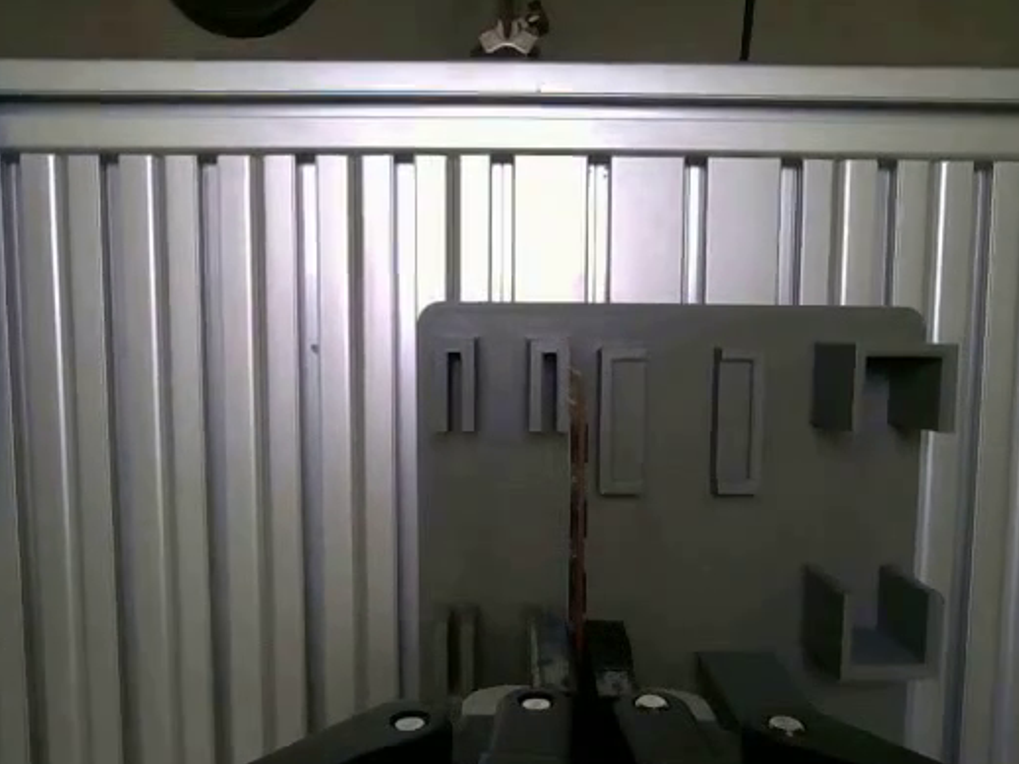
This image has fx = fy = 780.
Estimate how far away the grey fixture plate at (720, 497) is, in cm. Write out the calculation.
True size ≈ 20.5 cm
Edge pixels: (421, 517), (915, 523)
Size in pixels = √((915 − 421)² + (523 − 517)²) = 494 px
Distance = focal length × true size / size in pixels = 780 × 20.5 / 494 = 32.4 cm
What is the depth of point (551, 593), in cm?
32.0
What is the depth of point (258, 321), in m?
0.317
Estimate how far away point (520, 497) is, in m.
0.316
